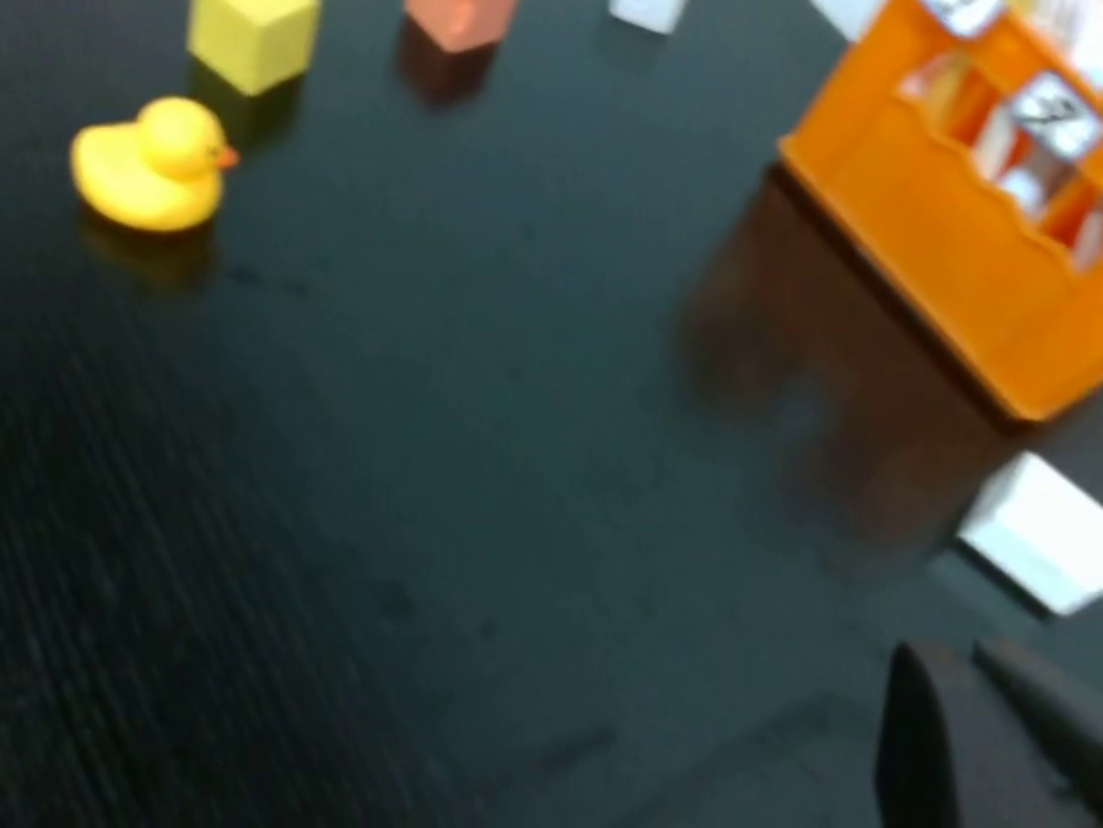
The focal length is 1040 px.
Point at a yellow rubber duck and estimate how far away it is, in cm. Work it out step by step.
Location: (147, 171)
Endpoints: (85, 199), (226, 142)
Size in pixels = √((226 − 85)² + (199 − 142)²) = 152 px
Physical size ≈ 5.2 cm
Depth = focal length × physical size / size in pixels = 1040 × 5.2 / 152 = 35.6 cm
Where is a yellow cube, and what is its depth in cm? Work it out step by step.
Location: (254, 42)
Endpoints: (188, 47), (312, 47)
Size in pixels = 312 − 188 = 124 px
Physical size ≈ 5.0 cm
Depth = focal length × physical size / size in pixels = 1040 × 5.0 / 124 = 41.9 cm
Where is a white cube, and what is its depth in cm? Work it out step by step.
Location: (1031, 521)
Endpoints: (1012, 577), (1081, 491)
Size in pixels = √((1081 − 1012)² + (577 − 491)²) = 110 px
Physical size ≈ 4.6 cm
Depth = focal length × physical size / size in pixels = 1040 × 4.6 / 110 = 43.5 cm
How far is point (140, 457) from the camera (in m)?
0.332
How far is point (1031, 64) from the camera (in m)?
0.436
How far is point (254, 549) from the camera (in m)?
0.328
